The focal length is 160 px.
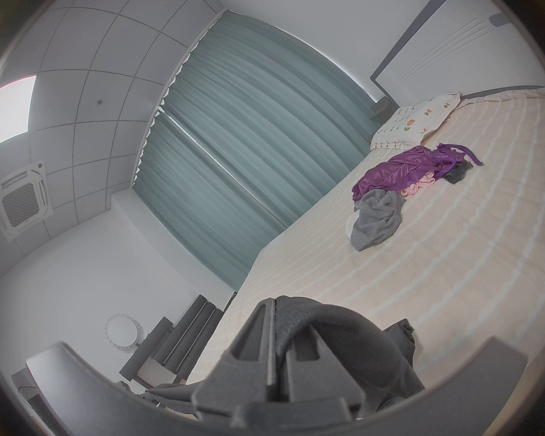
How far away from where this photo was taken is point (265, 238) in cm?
203.6

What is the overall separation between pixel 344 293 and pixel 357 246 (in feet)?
0.533

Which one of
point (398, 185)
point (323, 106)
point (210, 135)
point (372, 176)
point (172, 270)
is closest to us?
point (398, 185)

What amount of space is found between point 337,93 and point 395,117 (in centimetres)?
70.6

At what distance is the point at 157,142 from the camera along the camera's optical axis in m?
1.896

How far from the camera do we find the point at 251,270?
4.577 feet

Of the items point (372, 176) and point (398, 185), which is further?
point (372, 176)

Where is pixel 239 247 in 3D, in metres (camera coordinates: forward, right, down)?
(2.208, -0.477, 0.428)

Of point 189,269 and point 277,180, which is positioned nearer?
point 277,180

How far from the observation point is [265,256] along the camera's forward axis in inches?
54.92

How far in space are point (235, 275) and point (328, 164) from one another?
2151 mm

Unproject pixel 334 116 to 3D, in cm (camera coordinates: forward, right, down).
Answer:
(134.3, 61.8, -101.7)

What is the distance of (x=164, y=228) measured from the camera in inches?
96.37

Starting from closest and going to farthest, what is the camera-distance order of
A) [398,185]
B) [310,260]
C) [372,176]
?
[398,185], [372,176], [310,260]

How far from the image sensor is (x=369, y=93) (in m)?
1.130

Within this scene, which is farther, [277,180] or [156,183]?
[156,183]

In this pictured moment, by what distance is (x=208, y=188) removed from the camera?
196.7cm

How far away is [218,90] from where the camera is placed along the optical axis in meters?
1.463

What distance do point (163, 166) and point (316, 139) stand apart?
2.200 meters

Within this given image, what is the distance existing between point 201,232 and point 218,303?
47.64 inches

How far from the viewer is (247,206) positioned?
6.320ft

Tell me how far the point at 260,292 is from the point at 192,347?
1856mm

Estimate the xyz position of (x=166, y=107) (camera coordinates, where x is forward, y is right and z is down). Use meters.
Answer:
(1.658, -1.492, -1.570)
